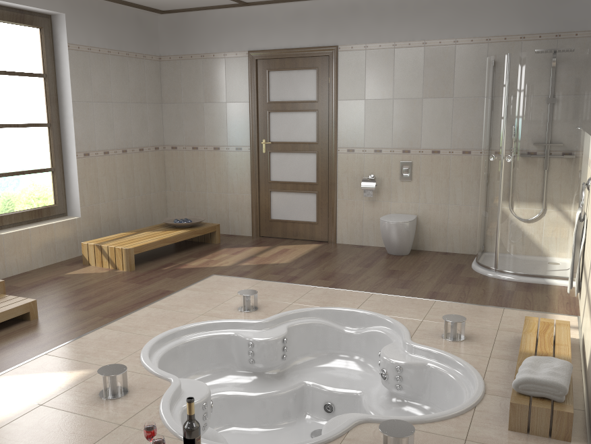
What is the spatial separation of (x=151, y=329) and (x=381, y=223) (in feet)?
9.16

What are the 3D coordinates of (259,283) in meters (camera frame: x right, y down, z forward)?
(-0.31, 0.53, 5.13)

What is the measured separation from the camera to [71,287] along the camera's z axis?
5058 mm

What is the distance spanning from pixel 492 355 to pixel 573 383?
49 centimetres

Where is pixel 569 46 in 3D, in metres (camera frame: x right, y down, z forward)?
(2.49, -1.59, 5.51)

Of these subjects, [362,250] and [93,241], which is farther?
[362,250]

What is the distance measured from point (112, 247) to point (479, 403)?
12.4ft

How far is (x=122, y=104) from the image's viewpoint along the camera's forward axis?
6.69m

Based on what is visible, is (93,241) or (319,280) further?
(93,241)

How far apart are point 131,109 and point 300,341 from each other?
381cm

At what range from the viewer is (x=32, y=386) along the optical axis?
125 inches

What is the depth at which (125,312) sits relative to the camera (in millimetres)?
4400

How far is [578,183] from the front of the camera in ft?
16.0

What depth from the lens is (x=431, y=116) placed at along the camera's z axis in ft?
20.0

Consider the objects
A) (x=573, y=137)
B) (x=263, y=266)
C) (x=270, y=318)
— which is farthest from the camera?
(x=263, y=266)

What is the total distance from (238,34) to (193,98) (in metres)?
0.94

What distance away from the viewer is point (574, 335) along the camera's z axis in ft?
12.7

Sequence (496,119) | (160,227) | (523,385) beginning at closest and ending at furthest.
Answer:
(523,385), (496,119), (160,227)

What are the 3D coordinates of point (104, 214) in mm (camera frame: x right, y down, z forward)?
(-2090, -85, 6521)

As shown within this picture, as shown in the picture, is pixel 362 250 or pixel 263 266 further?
pixel 362 250

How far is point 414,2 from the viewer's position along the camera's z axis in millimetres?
5984

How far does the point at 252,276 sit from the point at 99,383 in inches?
90.2

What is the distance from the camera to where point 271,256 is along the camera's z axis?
6.11 metres
